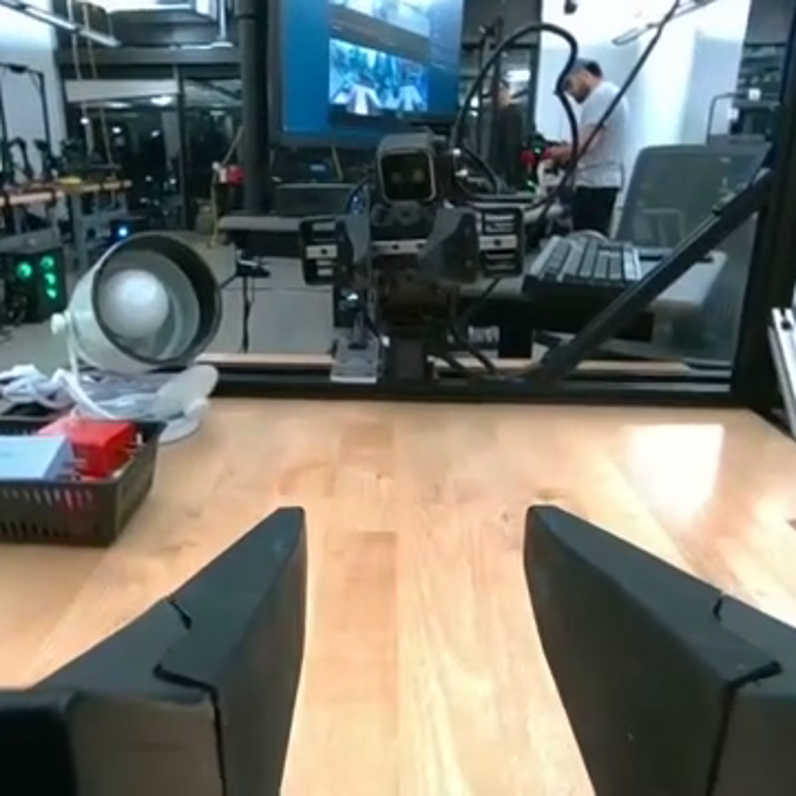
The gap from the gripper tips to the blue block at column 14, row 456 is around 42.3 centimetres.
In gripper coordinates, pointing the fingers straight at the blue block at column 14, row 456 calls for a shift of 22.9 centimetres to the left and 13.5 centimetres down.
